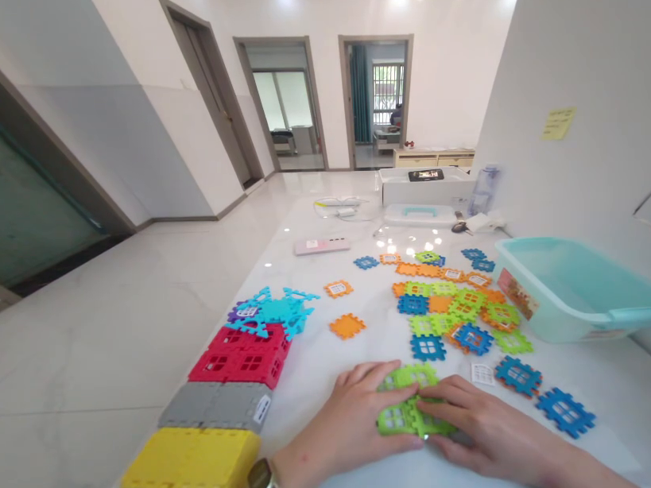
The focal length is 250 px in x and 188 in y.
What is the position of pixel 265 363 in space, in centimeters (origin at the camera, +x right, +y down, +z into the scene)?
(-7.7, 21.5, 36.1)

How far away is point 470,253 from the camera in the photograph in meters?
0.585

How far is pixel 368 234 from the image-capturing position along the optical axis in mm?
735

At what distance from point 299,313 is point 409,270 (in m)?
0.285

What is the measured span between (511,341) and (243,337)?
425 millimetres

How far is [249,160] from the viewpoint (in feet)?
12.851

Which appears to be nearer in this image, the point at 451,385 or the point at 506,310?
the point at 451,385

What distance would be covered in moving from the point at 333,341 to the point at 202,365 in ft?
0.608

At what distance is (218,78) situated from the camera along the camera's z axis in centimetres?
288.1

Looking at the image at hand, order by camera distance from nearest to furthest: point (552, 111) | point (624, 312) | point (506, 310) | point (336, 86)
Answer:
point (624, 312), point (506, 310), point (552, 111), point (336, 86)

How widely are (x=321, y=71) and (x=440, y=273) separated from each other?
403.4cm

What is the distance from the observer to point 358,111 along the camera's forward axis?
628.4cm

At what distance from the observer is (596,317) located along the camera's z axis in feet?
0.849

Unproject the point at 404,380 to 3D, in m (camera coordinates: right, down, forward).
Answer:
(0.113, 0.255, 0.335)

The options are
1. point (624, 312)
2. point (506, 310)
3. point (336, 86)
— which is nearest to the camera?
point (624, 312)

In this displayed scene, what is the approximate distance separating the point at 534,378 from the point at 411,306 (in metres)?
0.218

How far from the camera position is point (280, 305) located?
447mm

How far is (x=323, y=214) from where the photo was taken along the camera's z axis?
0.895m

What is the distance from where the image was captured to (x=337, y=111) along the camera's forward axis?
3462 millimetres

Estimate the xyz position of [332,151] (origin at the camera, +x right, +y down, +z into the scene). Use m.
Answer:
(0.143, -1.902, 3.850)

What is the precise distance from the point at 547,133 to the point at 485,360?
630 millimetres

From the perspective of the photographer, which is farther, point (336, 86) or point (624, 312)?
point (336, 86)

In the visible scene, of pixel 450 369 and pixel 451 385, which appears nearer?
pixel 451 385
